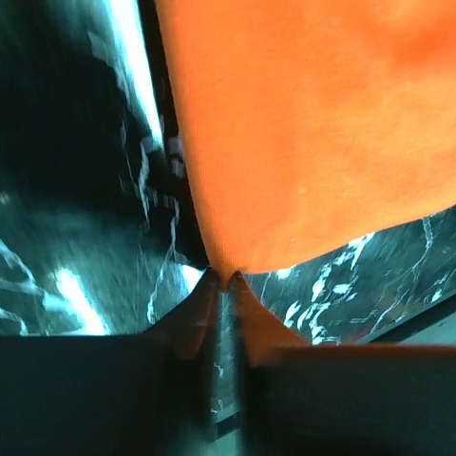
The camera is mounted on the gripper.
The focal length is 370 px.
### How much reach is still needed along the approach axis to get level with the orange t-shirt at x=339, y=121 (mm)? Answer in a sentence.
The fingertips would draw even with the orange t-shirt at x=339, y=121 after a forward move of 31 mm.

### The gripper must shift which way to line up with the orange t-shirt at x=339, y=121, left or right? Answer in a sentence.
To bring the tool in line with the orange t-shirt at x=339, y=121, nudge it right.

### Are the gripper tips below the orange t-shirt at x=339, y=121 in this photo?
Yes.

